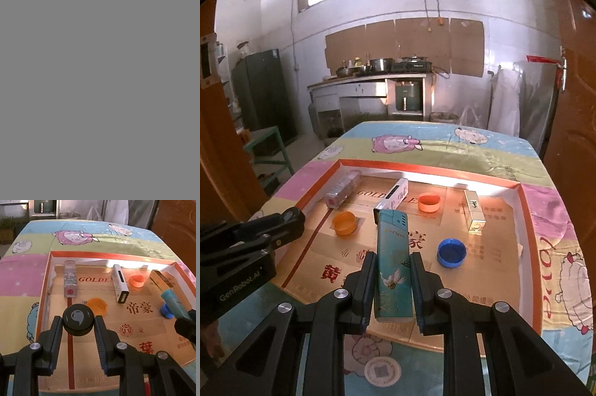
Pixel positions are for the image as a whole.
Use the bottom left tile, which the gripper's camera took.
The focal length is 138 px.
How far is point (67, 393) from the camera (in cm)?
11.4
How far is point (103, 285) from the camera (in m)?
0.237
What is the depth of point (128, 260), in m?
0.272
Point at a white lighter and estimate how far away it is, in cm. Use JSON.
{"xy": [120, 283], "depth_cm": 20.2}
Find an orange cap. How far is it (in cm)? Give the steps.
Position in the image: (96, 306)
Edges: (91, 298), (105, 315)
Span in the image = √((105 - 91)² + (315 - 298)²) = 22 px
Actual span ≈ 3.1 cm
Depth = focal length · actual span / span in the image = 138 · 3.1 / 22 = 19.4 cm
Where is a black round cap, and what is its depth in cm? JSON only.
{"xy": [78, 319], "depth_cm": 11.9}
